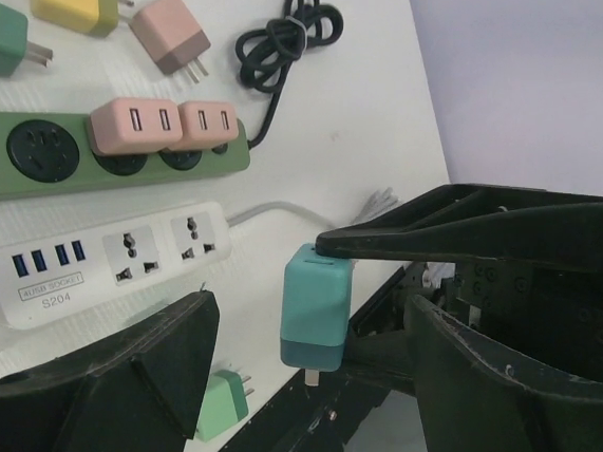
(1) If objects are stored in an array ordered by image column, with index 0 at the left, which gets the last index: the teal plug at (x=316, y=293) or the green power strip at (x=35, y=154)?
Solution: the teal plug
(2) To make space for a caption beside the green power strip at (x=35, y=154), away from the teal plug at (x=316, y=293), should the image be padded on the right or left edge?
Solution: left
